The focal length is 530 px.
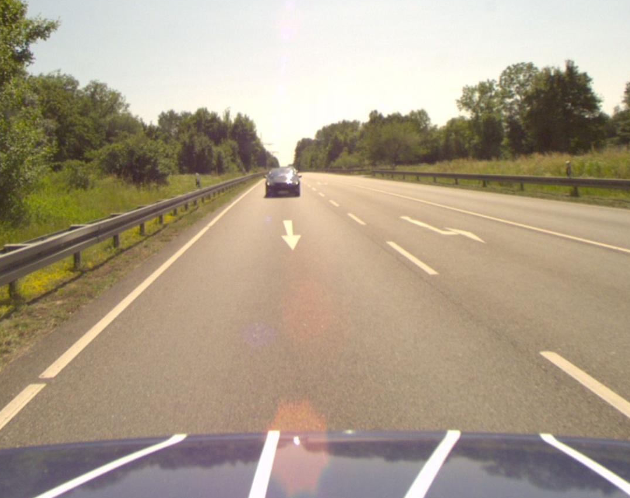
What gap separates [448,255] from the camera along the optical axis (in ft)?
31.0

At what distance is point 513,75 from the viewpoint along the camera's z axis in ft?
192

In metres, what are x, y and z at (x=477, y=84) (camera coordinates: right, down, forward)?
(24.03, -24.92, 78.88)

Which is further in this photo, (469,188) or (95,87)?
(95,87)

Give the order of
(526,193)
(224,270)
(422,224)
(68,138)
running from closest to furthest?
(224,270)
(422,224)
(526,193)
(68,138)

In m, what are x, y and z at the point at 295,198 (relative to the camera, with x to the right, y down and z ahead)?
(-0.99, -2.38, 24.03)

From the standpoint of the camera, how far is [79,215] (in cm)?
1511

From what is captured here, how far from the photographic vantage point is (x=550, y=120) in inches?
1940

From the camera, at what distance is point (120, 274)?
822 cm

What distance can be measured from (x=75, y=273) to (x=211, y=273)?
203cm

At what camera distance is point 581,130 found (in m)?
48.6

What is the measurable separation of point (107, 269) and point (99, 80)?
70397mm

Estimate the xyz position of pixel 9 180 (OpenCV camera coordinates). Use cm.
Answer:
(-703, -156, 1153)

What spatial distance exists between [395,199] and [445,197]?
2129 mm

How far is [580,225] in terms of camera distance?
12866mm

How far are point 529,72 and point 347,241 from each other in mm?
53823

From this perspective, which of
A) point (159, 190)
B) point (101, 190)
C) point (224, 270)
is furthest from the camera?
point (159, 190)

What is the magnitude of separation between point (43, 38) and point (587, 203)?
17.1 meters

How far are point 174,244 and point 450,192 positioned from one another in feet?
57.2

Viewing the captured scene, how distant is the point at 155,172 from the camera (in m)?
25.9

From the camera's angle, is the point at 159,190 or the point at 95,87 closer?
the point at 159,190

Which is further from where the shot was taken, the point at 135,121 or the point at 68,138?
the point at 135,121

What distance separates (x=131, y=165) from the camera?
2510cm
